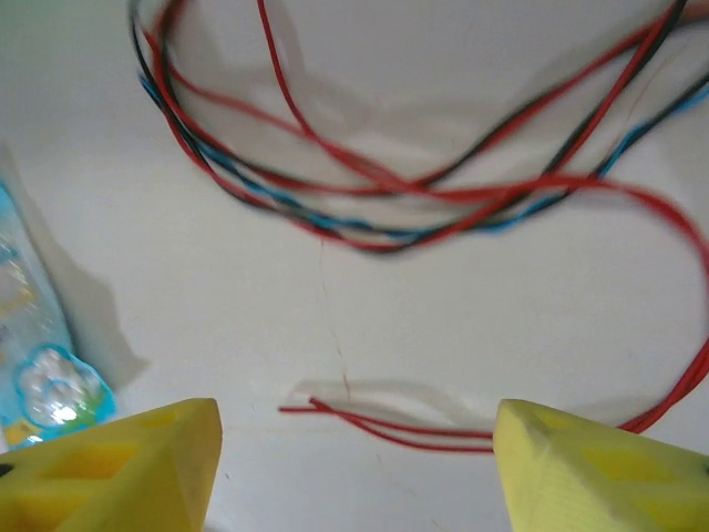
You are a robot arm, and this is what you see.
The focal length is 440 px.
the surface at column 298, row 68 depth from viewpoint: 8.7 inches.
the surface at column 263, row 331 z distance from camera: 9.6 inches.
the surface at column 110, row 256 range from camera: 10.5 inches.
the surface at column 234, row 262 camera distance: 9.6 inches.
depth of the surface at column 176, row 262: 10.0 inches.
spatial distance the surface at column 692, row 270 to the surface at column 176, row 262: 10.1 inches.
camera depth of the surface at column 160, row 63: 9.2 inches.
